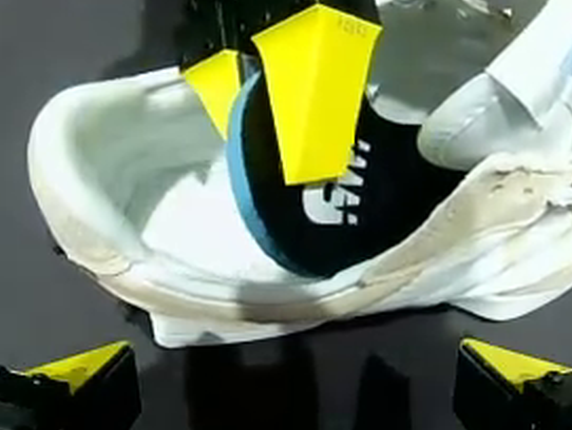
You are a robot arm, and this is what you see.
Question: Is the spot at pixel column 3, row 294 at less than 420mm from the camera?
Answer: Yes.

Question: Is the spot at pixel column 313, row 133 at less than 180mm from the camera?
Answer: Yes.

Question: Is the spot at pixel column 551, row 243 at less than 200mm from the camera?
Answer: Yes.

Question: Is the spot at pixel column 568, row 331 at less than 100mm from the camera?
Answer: No.

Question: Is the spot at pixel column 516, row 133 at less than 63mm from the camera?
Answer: No.

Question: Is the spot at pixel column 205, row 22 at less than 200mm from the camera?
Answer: Yes.

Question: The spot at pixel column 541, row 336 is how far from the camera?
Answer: 189mm.

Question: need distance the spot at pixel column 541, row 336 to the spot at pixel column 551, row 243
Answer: 70mm.

